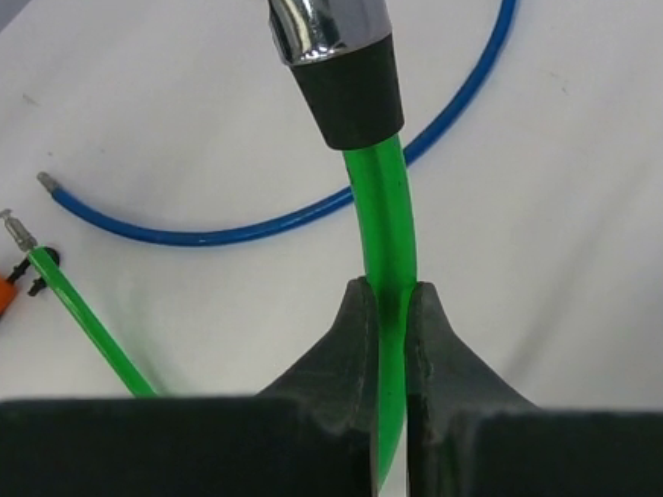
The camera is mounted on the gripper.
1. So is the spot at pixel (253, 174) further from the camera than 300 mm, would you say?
yes
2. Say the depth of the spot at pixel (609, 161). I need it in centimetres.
It's 38.1 cm away.
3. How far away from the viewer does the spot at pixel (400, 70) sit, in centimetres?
It's 47.3 cm away.
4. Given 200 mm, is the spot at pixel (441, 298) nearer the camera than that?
no
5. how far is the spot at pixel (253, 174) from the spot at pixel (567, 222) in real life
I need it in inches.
approx 9.8 in
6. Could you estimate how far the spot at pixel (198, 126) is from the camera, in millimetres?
Looks like 530 mm.
